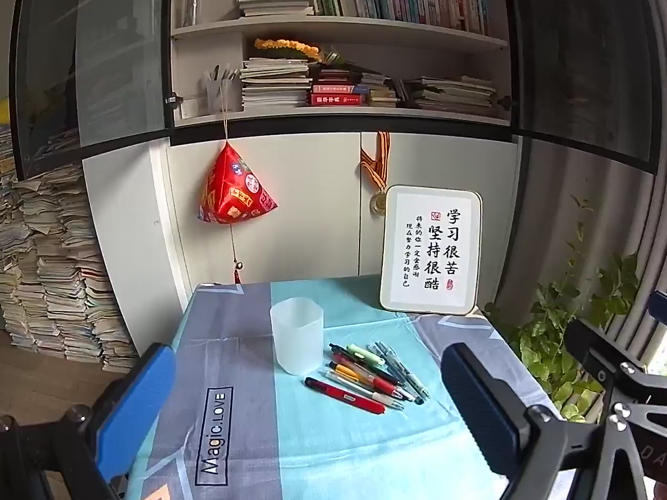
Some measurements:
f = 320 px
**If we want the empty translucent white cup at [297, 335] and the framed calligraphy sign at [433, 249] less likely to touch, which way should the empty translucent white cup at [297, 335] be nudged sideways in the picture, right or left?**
left

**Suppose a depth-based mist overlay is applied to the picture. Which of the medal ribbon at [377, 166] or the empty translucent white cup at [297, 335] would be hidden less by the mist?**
the empty translucent white cup

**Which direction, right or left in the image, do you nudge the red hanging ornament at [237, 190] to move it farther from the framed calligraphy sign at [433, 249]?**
left

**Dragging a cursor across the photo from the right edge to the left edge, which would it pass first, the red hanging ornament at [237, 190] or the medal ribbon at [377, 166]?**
the medal ribbon

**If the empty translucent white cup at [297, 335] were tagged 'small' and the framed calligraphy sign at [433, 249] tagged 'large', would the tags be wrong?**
no

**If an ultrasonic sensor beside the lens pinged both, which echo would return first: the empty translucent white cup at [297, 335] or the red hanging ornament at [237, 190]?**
the empty translucent white cup

